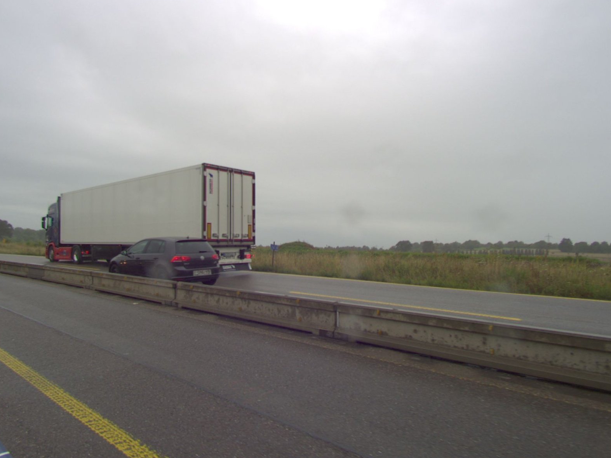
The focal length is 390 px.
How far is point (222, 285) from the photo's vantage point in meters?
8.73

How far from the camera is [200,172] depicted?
1369cm

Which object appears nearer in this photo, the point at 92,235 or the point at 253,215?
the point at 253,215

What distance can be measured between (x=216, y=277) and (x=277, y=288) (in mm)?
2475

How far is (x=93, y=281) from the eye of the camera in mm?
10355

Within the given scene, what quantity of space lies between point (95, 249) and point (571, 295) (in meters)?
19.4

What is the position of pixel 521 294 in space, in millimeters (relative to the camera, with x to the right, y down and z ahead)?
(5476, 1612, 10308)

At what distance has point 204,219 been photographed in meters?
13.5

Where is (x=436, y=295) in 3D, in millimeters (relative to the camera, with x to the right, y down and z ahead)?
(3174, 1591, 9747)

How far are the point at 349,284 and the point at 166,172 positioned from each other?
27.4ft

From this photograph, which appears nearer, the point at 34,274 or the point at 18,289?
the point at 18,289

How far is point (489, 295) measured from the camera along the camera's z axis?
10.1m

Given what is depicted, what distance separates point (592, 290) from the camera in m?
10.6

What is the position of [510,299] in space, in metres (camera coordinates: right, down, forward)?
(4.68, 1.57, 9.29)

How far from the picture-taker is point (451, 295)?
32.2 feet

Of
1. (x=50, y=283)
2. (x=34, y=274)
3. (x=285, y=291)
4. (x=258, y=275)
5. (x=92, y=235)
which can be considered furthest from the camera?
(x=92, y=235)

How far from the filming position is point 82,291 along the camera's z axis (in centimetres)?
1023

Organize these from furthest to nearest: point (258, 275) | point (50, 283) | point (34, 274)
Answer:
point (34, 274)
point (50, 283)
point (258, 275)

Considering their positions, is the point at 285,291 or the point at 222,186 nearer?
the point at 285,291

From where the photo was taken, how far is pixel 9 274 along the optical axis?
14539 mm

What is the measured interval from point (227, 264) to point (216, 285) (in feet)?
1.72

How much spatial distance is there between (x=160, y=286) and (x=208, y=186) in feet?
18.6

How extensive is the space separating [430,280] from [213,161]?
881cm
